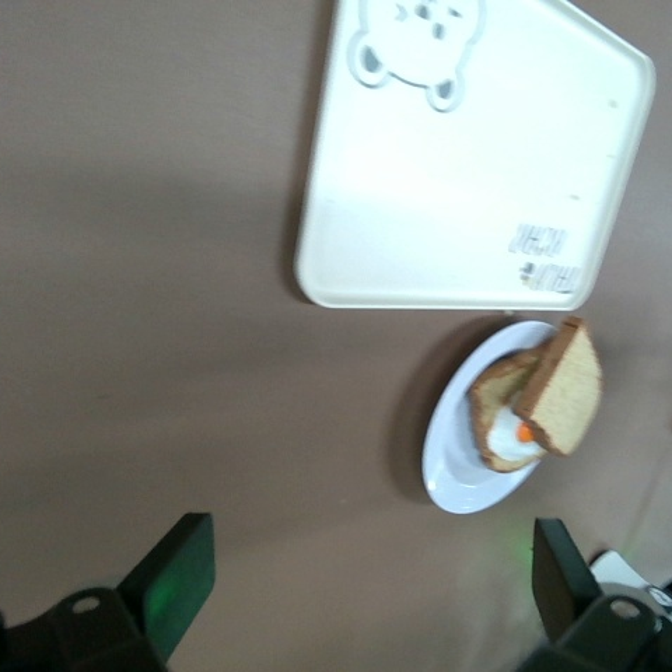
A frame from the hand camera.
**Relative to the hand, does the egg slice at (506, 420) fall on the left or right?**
Right.

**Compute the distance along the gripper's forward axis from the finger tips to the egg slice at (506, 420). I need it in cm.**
38.9cm.

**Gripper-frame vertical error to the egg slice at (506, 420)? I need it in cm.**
5.2cm down.

